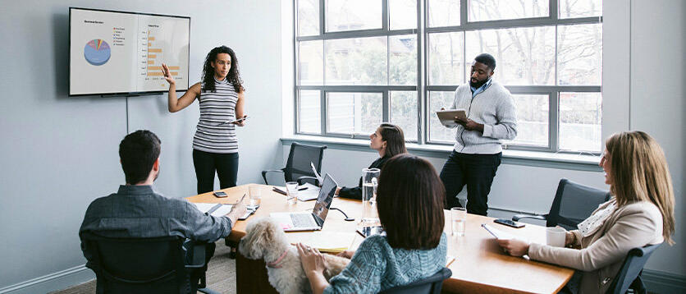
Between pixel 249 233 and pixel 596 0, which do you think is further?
pixel 596 0

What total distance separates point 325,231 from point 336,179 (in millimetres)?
2771

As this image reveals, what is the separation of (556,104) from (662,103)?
0.85m

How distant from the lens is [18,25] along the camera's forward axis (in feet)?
11.4

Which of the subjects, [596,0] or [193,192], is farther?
[193,192]

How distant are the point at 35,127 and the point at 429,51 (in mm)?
3143

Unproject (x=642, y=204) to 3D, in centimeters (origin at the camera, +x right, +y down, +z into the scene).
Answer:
(106, 21, 193)

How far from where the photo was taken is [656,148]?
1.98m

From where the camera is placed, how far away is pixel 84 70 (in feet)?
12.3

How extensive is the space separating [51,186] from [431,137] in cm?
304

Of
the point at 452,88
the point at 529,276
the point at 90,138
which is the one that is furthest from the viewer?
the point at 452,88

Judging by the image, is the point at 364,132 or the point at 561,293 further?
the point at 364,132

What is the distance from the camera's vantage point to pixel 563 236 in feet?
6.96

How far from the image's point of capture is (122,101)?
13.5ft

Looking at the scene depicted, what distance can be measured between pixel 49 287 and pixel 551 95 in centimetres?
390

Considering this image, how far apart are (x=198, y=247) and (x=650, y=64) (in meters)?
2.99

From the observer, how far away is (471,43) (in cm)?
457

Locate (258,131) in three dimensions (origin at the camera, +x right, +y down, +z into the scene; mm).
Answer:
(-828, -148, 5309)

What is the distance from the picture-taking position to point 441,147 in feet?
15.4

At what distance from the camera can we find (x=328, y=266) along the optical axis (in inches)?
74.0

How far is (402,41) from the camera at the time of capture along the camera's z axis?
4.98 m

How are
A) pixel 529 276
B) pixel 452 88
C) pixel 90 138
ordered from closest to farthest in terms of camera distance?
pixel 529 276 → pixel 90 138 → pixel 452 88

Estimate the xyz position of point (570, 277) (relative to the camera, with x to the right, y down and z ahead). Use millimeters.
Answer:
(813, 464, 1943)
